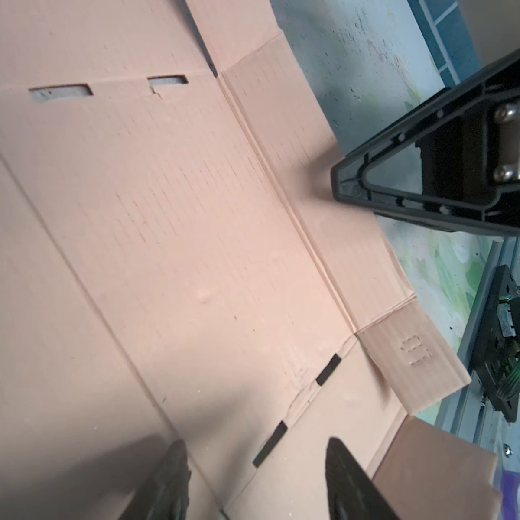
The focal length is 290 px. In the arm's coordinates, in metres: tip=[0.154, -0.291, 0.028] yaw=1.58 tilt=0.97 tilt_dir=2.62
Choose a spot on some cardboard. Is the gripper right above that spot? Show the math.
Cardboard: at (116, 273)
Where the gripper would land: (220, 445)
Error right in the picture ≈ -0.043 m
Error up in the picture ≈ 0.054 m
Picture right, in the arm's axes = (cos(yaw), sin(yaw)) = (cos(1.58), sin(1.58)) = (-0.009, 1.000)
Picture up, in the arm's axes = (-sin(yaw), cos(yaw)) = (-1.000, -0.009)
Move = error right * picture right + error up * picture up = -0.043 * (-0.009, 1.000) + 0.054 * (-1.000, -0.009) = (-0.054, -0.043) m
New position = tip + move = (0.154, -0.291) + (-0.054, -0.043) = (0.100, -0.334) m
Length of the move = sqrt((-0.054)^2 + (-0.043)^2) = 0.069 m
Lined up (within 0.02 m)? 0.069 >= 0.02, so no
